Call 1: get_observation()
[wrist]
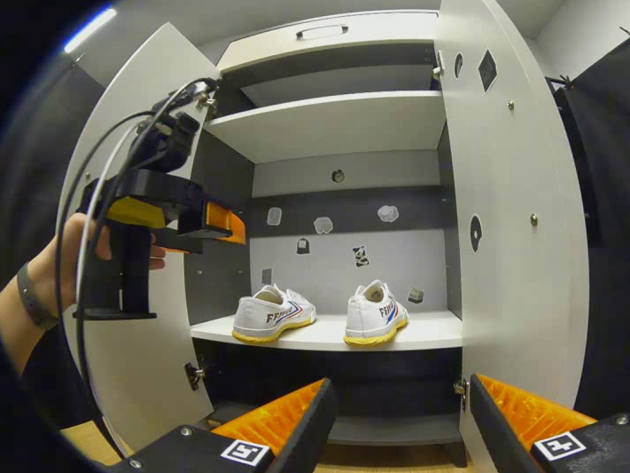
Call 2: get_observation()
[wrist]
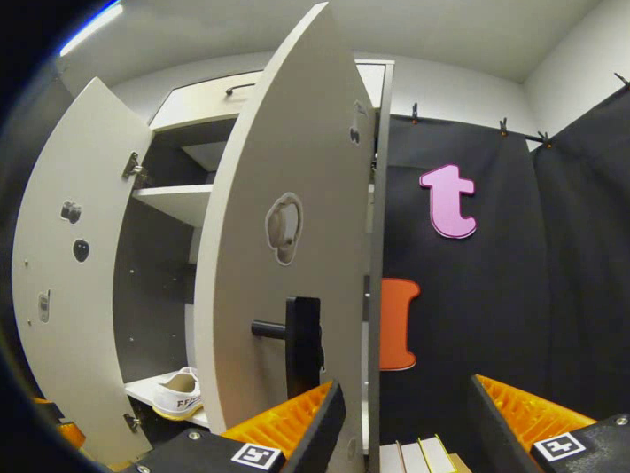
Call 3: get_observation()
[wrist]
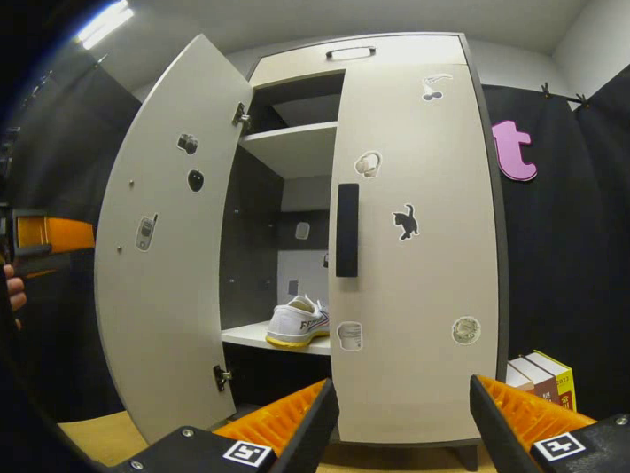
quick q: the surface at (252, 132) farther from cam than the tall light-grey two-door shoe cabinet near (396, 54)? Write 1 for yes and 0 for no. 1
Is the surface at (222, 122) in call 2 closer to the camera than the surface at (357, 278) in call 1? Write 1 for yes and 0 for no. 1
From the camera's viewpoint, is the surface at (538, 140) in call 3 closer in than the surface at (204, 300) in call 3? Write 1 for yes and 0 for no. 0
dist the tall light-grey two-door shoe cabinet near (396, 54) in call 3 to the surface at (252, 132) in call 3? Approximately 39.7 centimeters
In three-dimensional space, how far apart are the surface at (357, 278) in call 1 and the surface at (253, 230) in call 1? Approximately 31.8 centimeters
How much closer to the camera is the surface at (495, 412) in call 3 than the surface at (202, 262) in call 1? 48.3 centimeters
